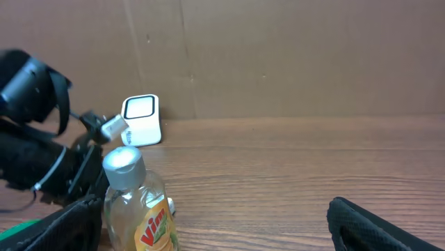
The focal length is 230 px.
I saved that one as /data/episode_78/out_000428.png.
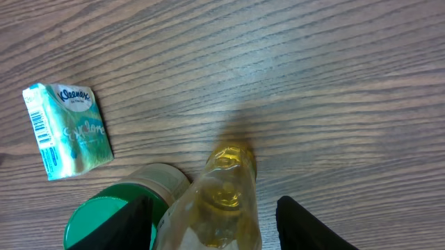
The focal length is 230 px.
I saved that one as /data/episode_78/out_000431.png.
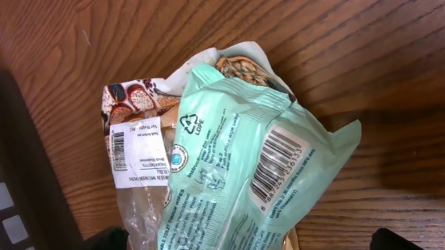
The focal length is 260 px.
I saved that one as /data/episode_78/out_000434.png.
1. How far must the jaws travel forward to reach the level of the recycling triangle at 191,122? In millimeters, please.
For the fingertips to be even with the recycling triangle at 191,122, the arm must advance 39 millimeters.
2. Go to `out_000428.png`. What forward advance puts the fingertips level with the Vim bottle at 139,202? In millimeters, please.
Only counting the approach direction, the Vim bottle at 139,202 is forward of the fingertip plane by 73 millimeters.
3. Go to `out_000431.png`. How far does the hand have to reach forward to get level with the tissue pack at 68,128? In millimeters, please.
Along the gripper's pointing direction, the tissue pack at 68,128 lies ahead of the fingertips by 88 millimeters.
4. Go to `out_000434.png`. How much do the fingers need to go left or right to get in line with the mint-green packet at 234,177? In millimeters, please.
With respect to the gripper tips, the lateral displacement of the mint-green packet at 234,177 is 9 millimeters to the left.
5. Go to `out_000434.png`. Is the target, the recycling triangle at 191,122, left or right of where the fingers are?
The lateral correction needed for the recycling triangle at 191,122 is to the left.
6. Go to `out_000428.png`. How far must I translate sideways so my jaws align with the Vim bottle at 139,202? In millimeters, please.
The left/right displacement of the Vim bottle at 139,202 relative to the tool tip is 69 millimeters to the left.
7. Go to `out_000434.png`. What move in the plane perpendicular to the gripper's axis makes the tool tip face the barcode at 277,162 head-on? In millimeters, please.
Before approaching the barcode at 277,162, the arm must first move 8 millimeters to the right and 26 millimeters up.
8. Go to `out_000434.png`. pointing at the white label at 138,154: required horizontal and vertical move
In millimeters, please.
The alignment correction needed for the white label at 138,154 in the gripper's own frame is 68 millimeters to the left and 4 millimeters up.
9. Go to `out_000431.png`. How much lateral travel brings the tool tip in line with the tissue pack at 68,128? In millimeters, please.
The left/right gap between the gripper fingers and the tissue pack at 68,128 measures 122 millimeters to the left.
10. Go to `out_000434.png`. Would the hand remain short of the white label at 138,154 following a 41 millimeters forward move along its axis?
yes
